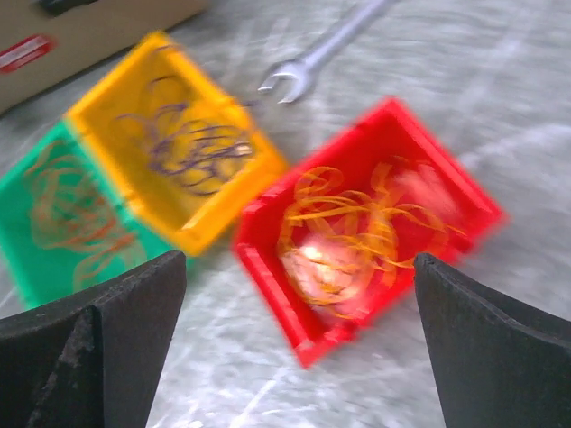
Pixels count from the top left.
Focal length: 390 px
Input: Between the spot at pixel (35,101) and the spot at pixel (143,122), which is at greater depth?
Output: the spot at pixel (35,101)
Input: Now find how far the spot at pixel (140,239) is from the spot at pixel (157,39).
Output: 188 millimetres
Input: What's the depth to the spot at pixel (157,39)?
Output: 368 millimetres
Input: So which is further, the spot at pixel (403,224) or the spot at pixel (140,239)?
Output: the spot at pixel (140,239)
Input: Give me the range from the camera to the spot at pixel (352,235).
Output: 328 millimetres
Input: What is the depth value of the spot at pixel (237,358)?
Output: 352 millimetres
